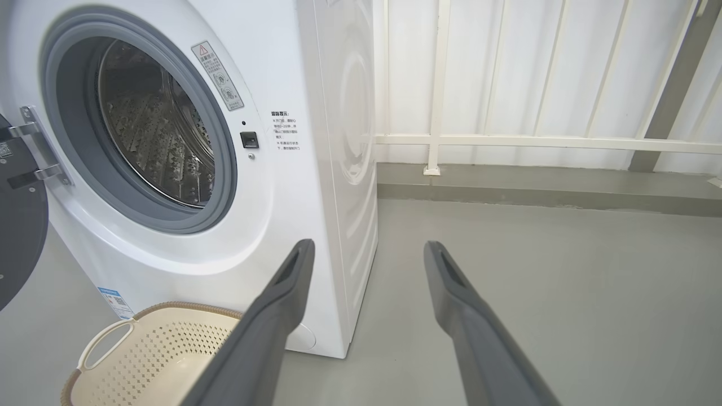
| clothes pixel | no clothes in this image |
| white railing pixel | (507, 141) |
